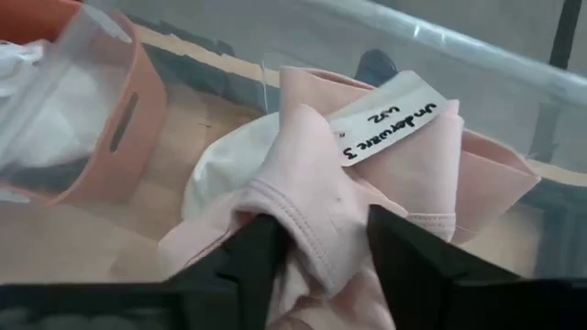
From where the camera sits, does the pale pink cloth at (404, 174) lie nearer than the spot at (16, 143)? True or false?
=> true
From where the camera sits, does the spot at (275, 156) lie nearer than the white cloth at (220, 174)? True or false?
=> true
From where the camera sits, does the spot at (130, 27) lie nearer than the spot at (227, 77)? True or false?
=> true
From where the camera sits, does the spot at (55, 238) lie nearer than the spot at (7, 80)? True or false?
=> false
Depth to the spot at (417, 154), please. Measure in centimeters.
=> 11.5cm
